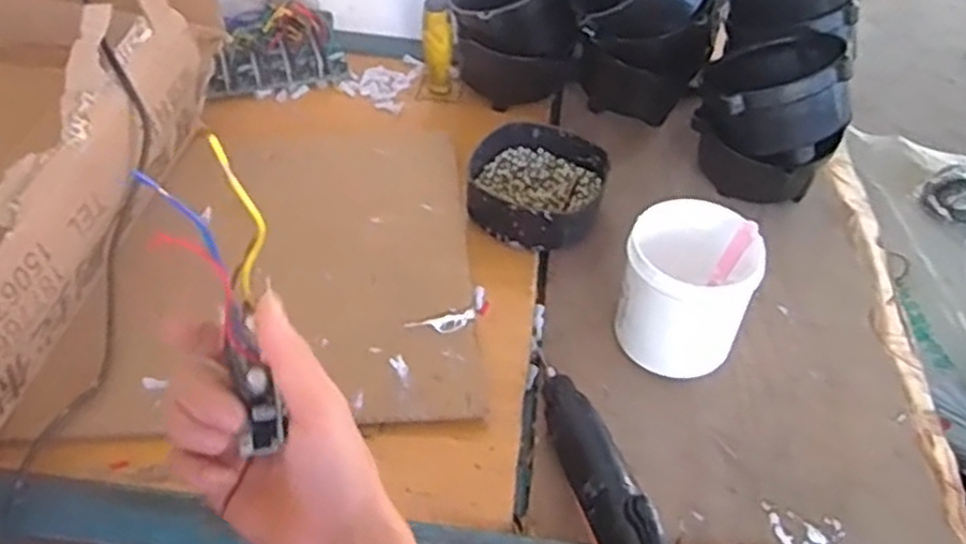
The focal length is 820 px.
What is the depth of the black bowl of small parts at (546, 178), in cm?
73.7
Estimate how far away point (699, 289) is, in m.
0.580
